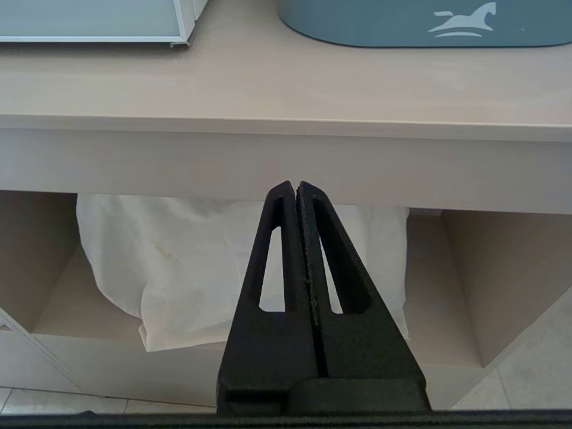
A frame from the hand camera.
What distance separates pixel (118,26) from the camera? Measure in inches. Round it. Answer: 14 in
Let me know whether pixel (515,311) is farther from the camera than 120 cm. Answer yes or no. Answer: no
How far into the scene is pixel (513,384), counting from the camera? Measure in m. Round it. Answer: 1.05 m
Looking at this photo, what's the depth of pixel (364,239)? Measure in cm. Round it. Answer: 55 cm
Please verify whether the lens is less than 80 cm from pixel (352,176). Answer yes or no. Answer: yes
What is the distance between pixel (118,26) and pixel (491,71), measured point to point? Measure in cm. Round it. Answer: 34 cm
